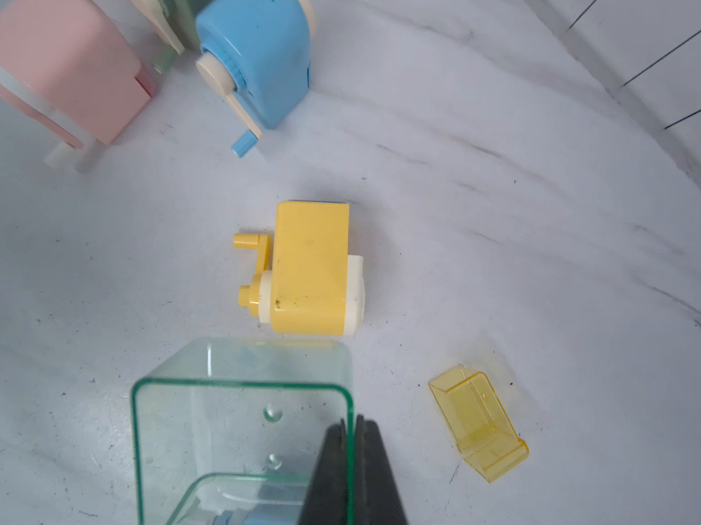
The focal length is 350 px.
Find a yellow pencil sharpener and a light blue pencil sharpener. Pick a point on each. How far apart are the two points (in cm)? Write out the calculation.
Yellow pencil sharpener: pixel (303, 296), depth: about 23.0 cm
Light blue pencil sharpener: pixel (258, 21), depth: about 21.5 cm
Offset in the image plane: about 16.2 cm
Depth offset = 23.0 - 21.5 = 1.5 cm
Distance = sqrt(offset in the image plane^2 + depth offset^2) = sqrt(16.2^2 + 1.5^2) = 16.3 cm
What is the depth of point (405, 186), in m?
0.297
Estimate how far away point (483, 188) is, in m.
0.305
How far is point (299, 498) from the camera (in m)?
0.124
